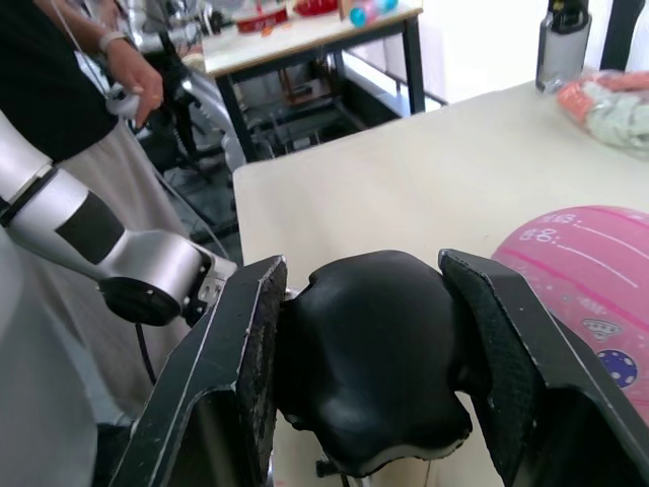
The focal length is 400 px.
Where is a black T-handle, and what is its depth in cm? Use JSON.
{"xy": [369, 369], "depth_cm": 7.1}
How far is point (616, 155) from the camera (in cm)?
61.2
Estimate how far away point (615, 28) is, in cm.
88.5
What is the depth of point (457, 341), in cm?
7.3
